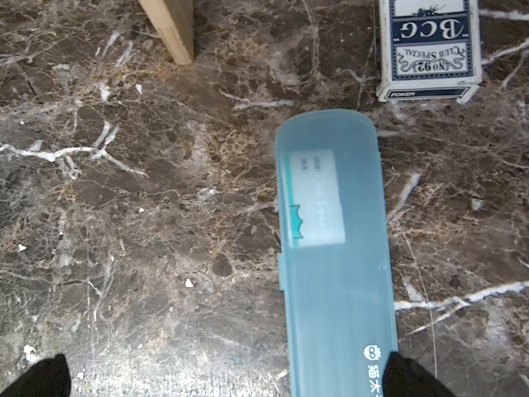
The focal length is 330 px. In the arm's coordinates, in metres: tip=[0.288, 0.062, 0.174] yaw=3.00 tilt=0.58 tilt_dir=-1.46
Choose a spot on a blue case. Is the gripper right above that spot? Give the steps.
Blue case: pixel (335, 268)
Spot straight below the gripper: (258, 276)
Gap right in the picture ≈ 0.056 m
Gap up in the picture ≈ 0.008 m
Picture right, in the arm's axes = (cos(yaw), sin(yaw)) = (cos(3.00), sin(3.00)) = (-0.990, 0.141)
Picture up, in the arm's axes = (-sin(yaw), cos(yaw)) = (-0.141, -0.990)
Move = gap right × picture right + gap up × picture up = 0.056 × (-0.990, 0.141) + 0.008 × (-0.141, -0.990) = (-0.057, 0.000) m
Goal = tip + move = (0.288, 0.062) + (-0.057, 0.000) = (0.231, 0.062) m
Length of the move = √((-0.057)² + 0.000²) = 0.057 m
Lined up (within 0.02 m)? 0.057 ≥ 0.02, so no
